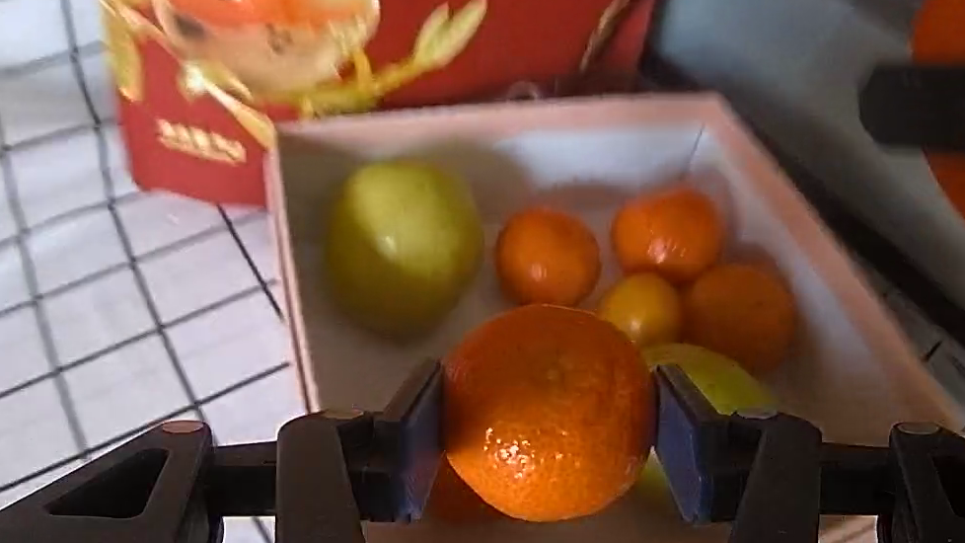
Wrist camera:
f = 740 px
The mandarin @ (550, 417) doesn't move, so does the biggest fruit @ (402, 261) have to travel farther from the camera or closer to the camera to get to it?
closer
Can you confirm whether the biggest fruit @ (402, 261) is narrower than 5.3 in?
yes
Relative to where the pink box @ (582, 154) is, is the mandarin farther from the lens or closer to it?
closer
